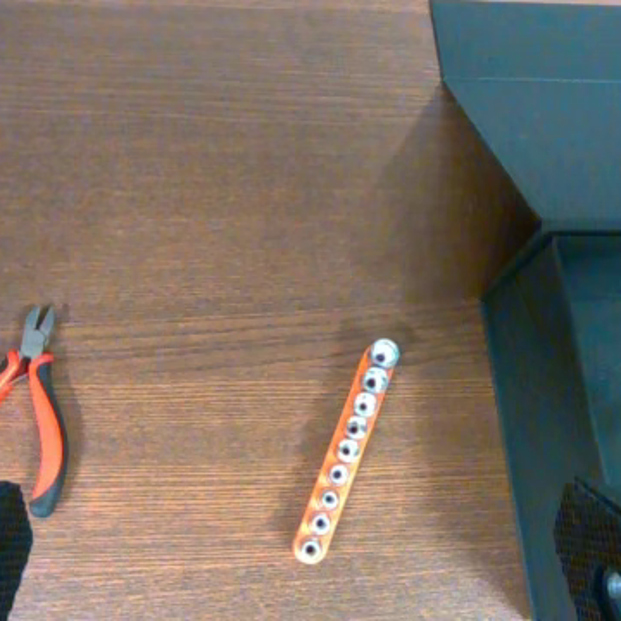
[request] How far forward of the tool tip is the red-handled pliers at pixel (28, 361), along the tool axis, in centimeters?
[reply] 18.4 cm.
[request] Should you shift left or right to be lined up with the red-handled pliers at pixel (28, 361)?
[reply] Left.
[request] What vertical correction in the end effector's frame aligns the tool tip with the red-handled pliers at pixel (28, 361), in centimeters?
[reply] Down 8.2 cm.
